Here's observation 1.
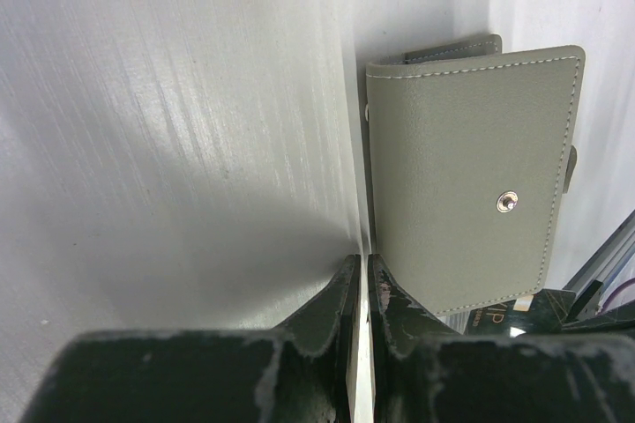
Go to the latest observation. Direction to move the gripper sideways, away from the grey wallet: left.
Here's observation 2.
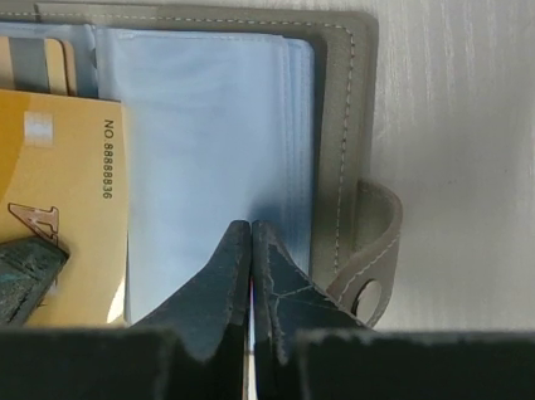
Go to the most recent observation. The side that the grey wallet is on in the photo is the right.
